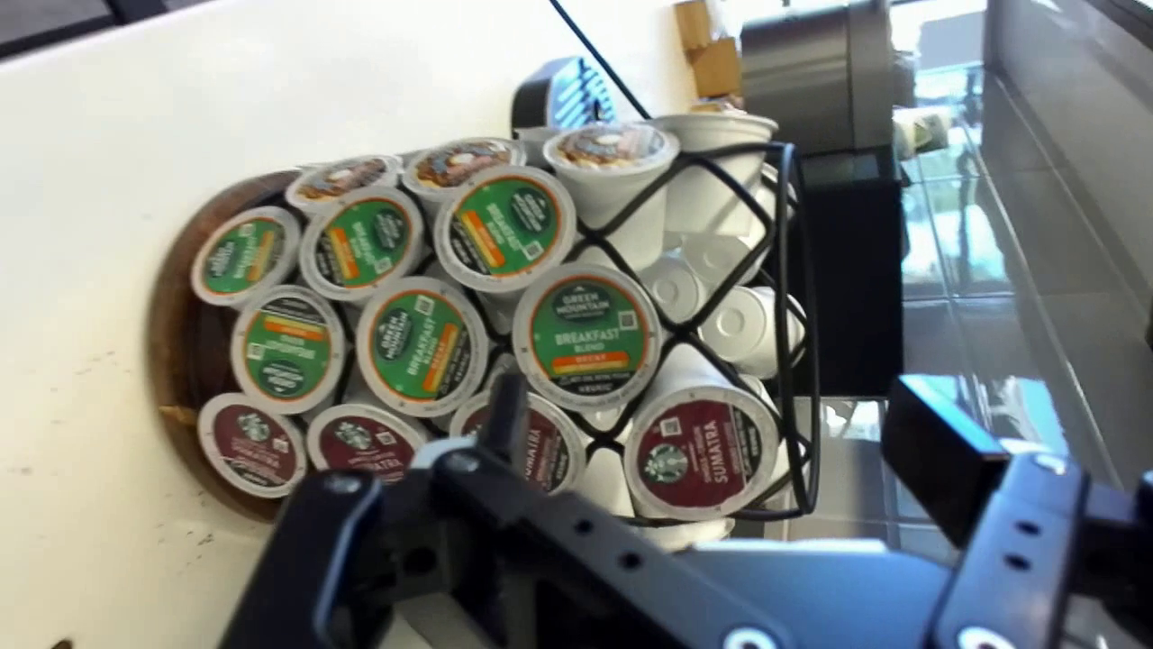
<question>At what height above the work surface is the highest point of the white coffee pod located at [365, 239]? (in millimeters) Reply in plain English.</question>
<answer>Its top is 135mm up.</answer>
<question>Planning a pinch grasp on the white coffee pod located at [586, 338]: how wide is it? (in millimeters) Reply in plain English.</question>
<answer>Something like 49mm.</answer>
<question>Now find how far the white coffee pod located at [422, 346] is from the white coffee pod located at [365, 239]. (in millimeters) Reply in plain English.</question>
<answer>Straight line: 51mm.</answer>
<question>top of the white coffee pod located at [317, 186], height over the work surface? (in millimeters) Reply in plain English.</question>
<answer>It reaches 110mm.</answer>
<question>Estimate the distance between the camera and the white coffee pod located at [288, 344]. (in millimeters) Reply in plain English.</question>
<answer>The depth is 258mm.</answer>
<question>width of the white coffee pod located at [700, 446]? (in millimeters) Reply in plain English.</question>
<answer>I'd estimate 49mm.</answer>
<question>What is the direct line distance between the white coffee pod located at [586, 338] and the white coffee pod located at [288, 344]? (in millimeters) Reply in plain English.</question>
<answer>Somewhere around 122mm.</answer>
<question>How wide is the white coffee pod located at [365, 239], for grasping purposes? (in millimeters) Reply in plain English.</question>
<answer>Somewhere near 50mm.</answer>
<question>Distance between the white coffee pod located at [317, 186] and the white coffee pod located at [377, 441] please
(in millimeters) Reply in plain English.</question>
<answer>Around 112mm, point to point.</answer>
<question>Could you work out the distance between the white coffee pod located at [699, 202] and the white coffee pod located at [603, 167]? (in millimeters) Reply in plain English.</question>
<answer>Around 39mm.</answer>
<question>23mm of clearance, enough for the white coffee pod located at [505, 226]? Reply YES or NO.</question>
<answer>NO</answer>
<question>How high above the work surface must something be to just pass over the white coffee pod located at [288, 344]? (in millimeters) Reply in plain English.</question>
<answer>It reaches 102mm.</answer>
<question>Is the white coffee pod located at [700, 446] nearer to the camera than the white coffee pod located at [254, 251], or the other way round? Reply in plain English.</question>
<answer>The white coffee pod located at [700, 446], it seems.</answer>
